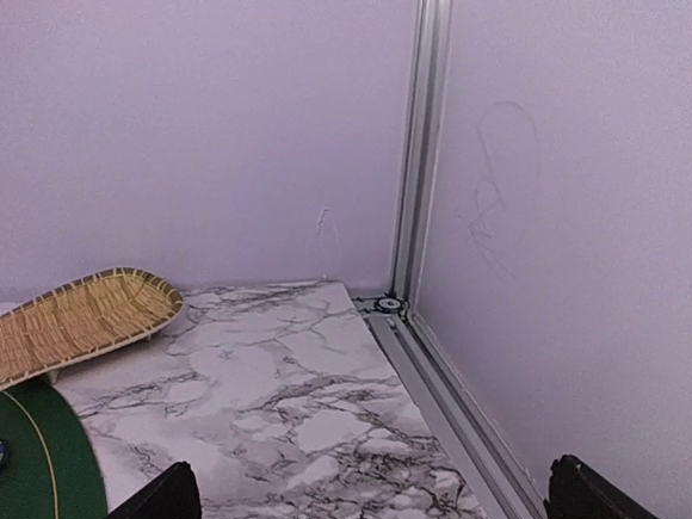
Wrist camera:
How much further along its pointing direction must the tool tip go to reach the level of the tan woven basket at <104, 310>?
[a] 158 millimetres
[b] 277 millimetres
b
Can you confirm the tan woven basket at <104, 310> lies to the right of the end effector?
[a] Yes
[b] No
b
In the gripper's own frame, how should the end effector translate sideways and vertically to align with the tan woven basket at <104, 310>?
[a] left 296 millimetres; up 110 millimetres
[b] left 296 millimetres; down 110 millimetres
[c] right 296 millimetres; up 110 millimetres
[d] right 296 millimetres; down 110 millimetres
b
